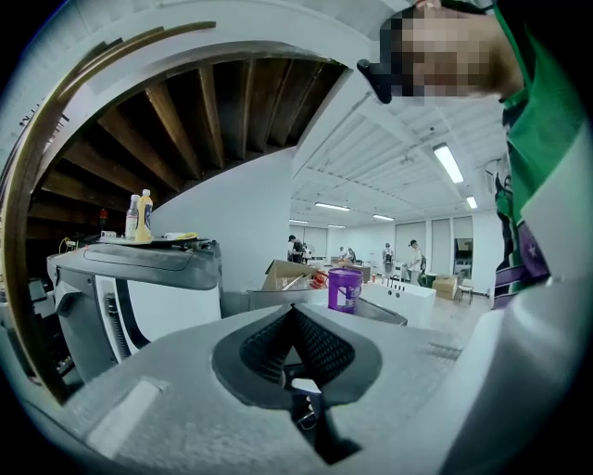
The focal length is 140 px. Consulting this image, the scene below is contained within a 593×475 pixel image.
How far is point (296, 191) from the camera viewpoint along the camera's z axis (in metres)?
3.676

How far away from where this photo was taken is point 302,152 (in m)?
1.790

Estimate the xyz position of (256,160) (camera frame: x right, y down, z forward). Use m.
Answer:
(-0.505, -0.953, 1.640)

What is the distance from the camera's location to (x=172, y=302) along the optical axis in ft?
0.995

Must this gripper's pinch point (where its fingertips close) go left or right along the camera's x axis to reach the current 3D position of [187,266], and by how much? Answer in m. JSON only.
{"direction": "left", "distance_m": 0.354}

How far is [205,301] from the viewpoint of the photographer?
0.396 m

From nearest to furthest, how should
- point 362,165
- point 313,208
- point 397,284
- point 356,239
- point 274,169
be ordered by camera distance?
point 274,169, point 362,165, point 397,284, point 313,208, point 356,239

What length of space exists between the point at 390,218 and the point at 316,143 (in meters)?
4.367

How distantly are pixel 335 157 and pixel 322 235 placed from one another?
135.41 inches

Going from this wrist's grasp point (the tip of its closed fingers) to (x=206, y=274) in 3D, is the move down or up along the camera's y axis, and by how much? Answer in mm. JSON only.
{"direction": "down", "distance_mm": 85}

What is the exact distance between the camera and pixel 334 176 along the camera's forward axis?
9.118ft

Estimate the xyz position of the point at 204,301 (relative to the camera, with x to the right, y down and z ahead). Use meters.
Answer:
(-0.303, 0.223, 0.391)

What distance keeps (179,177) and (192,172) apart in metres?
0.234

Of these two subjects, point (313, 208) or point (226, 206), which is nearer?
point (226, 206)

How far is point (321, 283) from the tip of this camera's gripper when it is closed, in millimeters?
1279

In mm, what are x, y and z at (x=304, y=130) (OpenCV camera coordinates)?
(115, -1366, 1573)

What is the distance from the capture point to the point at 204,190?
1.410 metres

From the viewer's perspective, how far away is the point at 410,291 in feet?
7.898

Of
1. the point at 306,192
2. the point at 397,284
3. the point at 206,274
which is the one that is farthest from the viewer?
the point at 306,192

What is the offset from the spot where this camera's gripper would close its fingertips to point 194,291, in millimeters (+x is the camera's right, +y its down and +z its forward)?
(-321, 122, 249)

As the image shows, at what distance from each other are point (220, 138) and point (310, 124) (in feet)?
3.319

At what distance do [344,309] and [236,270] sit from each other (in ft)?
4.524

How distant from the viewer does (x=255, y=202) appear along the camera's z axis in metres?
1.663

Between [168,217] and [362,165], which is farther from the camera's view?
[362,165]

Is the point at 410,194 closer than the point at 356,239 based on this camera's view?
Yes

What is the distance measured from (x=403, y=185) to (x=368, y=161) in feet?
4.328

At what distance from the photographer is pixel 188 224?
135.3 centimetres
